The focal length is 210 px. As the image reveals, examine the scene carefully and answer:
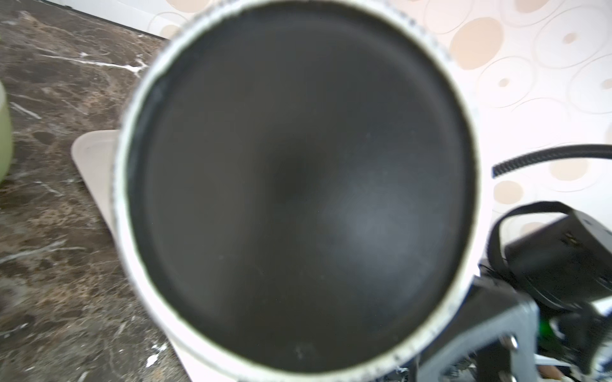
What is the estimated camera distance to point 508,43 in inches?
19.37

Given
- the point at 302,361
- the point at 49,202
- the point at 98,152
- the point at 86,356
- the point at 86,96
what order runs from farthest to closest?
the point at 86,96 > the point at 98,152 > the point at 49,202 > the point at 86,356 > the point at 302,361

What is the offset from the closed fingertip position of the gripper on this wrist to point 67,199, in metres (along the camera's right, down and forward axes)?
(-0.257, -0.043, 0.140)

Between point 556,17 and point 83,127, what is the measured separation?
2.854ft

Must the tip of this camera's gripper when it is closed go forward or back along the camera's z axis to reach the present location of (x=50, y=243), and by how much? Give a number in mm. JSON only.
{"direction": "forward", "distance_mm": 117}

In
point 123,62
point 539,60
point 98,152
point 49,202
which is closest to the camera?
point 49,202

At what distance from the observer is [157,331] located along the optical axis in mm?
233

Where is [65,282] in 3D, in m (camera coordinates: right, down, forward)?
(-0.230, 0.082, 0.206)

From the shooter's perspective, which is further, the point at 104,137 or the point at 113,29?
the point at 113,29

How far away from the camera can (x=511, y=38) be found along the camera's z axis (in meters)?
0.489

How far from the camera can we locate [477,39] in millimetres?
521

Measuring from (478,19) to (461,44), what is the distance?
51mm

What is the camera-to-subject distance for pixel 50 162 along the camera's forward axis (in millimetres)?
239

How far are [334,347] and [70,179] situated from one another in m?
0.330

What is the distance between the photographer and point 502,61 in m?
0.504

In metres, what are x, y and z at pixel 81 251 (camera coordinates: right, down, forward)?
(-0.231, 0.059, 0.223)

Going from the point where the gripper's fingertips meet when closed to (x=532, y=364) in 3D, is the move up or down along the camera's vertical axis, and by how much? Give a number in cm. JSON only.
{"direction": "down", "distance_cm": 1.9}

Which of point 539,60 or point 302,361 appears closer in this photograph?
point 302,361

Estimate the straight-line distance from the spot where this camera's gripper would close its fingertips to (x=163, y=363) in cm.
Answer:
22.9

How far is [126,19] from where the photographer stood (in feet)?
1.355

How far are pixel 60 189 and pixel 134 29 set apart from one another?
33.9cm

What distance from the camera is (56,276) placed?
0.669ft

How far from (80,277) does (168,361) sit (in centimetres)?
12.0

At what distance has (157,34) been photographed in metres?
0.461

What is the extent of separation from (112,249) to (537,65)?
2.738 feet

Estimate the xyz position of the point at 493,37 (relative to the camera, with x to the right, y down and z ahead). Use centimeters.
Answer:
(44.9, -34.1, 50.5)
